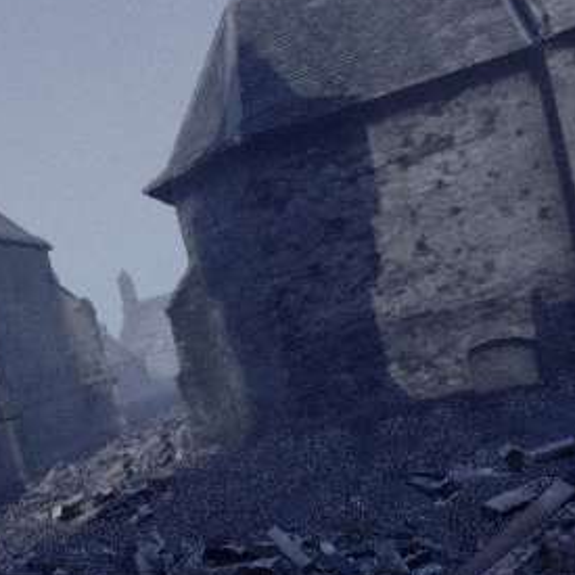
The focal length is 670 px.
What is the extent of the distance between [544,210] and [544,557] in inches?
397

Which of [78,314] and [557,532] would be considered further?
[78,314]

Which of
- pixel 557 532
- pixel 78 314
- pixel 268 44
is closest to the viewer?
pixel 557 532

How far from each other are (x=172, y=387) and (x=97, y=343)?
26889 mm

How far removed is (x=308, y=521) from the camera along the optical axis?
894 cm

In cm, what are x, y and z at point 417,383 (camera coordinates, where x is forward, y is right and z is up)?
(1528, 274, -219)

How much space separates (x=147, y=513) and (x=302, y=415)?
228 inches

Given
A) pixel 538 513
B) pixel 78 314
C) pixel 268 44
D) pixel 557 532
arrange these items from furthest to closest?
pixel 78 314
pixel 268 44
pixel 538 513
pixel 557 532

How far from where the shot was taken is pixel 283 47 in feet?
56.1

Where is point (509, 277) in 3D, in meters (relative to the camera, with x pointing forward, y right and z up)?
(15.15, 4.49, 0.11)

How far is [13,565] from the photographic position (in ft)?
28.5

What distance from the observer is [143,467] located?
50.3 feet

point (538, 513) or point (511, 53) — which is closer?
point (538, 513)

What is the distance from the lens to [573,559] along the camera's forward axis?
20.6 feet

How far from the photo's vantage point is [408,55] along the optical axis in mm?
15492

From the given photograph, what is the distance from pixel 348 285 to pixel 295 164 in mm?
2946

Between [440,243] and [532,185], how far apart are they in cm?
207

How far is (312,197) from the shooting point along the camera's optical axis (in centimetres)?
1556

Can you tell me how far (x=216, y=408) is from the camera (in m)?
17.6

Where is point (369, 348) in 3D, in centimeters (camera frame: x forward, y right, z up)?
(1536, 171, -142)

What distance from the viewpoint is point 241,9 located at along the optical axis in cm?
1885

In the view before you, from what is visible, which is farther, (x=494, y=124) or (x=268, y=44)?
(x=268, y=44)

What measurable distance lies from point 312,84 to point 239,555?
11.3 meters
